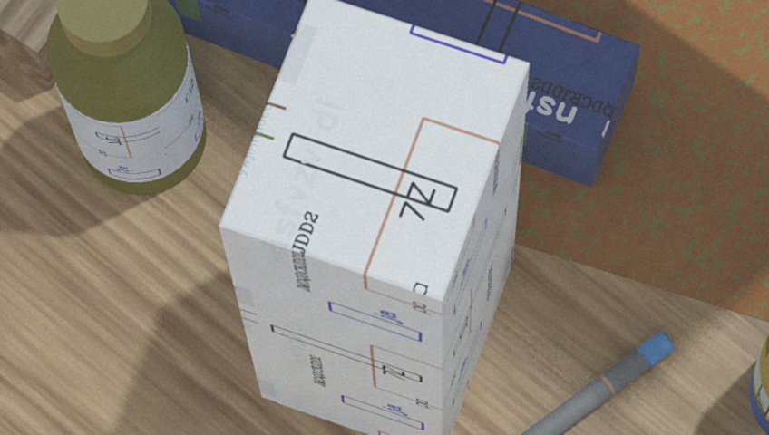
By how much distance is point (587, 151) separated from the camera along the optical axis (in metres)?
0.97

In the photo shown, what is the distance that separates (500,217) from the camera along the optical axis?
2.872 ft

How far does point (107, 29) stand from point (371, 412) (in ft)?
0.54

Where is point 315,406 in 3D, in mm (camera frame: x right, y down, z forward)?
(-24, 67, 960)

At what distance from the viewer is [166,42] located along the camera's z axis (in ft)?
2.99

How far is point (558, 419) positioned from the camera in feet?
3.16

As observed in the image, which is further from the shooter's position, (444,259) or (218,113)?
(218,113)

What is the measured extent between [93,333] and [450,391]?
15.1 centimetres

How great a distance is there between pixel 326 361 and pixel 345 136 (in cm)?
12.2

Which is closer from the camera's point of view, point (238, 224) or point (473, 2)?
point (238, 224)

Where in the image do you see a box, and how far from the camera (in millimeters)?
[376,219], 786 millimeters

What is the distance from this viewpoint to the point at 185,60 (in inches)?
36.56

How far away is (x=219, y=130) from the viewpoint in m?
1.01

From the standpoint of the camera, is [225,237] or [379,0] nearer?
[225,237]

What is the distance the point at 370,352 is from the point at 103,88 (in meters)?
0.13

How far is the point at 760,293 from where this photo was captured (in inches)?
38.81

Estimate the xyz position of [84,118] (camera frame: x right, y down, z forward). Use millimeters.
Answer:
(-103, -34, 934)

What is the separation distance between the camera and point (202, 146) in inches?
39.48
